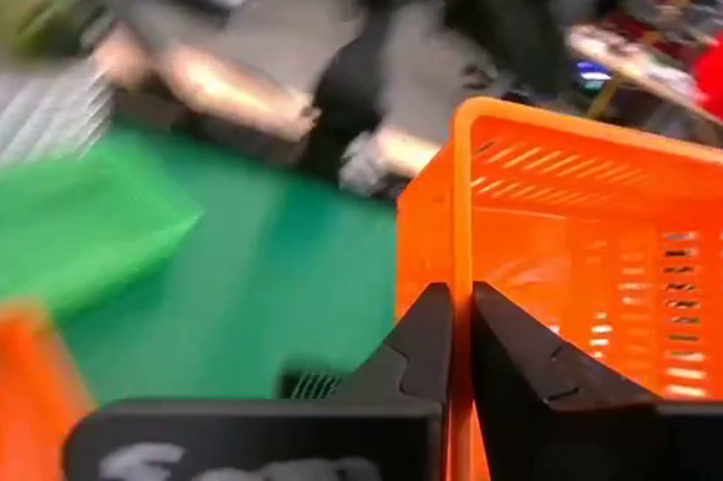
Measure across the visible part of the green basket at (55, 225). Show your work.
Real size ≈ 12.0 cm
Opposite edges: (44, 162), (83, 304)
Size in the image = sqrt((83 - 44)^2 + (304 - 162)^2) = 147 px
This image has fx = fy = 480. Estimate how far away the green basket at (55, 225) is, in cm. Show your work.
Distance from the camera = focal length * real size / size in the image = 480 * 12.0 / 147 = 39.2 cm
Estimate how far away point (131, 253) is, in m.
0.37
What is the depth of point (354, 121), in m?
0.55
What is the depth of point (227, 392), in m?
0.37
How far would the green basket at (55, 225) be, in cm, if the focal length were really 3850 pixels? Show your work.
Distance from the camera = focal length * real size / size in the image = 3850 * 12.0 / 147 = 314.3 cm
